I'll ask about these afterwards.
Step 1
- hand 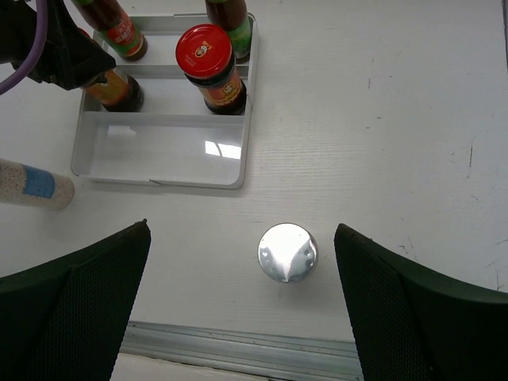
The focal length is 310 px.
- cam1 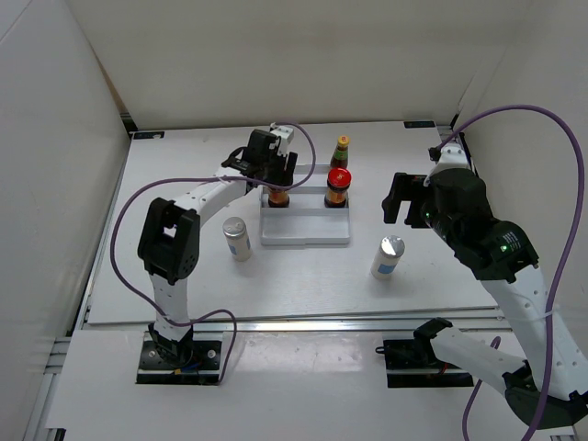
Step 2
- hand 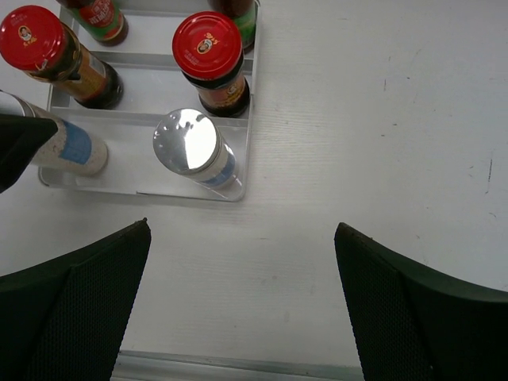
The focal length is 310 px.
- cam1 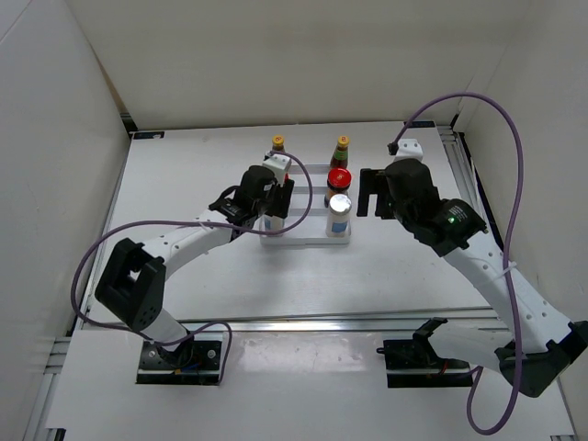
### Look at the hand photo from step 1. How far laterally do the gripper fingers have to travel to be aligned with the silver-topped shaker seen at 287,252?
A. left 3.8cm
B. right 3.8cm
B. right 3.8cm

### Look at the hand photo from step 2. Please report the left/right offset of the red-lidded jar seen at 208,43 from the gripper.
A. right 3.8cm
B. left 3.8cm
B. left 3.8cm

